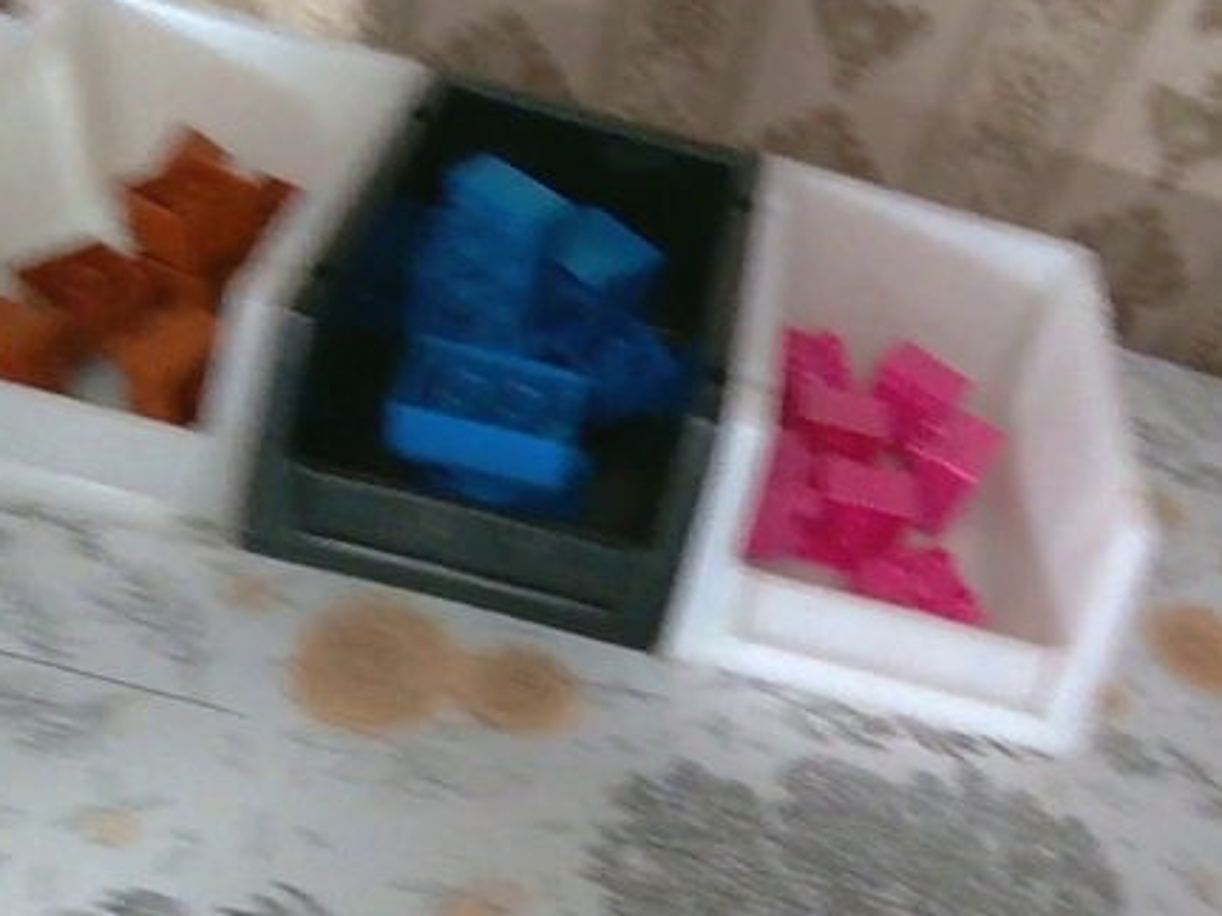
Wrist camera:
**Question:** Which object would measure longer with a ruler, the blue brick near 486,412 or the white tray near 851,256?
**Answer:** the white tray

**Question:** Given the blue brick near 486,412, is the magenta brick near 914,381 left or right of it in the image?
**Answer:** right

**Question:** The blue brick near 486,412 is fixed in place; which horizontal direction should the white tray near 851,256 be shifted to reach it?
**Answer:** left

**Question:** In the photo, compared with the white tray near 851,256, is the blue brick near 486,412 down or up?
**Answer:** down

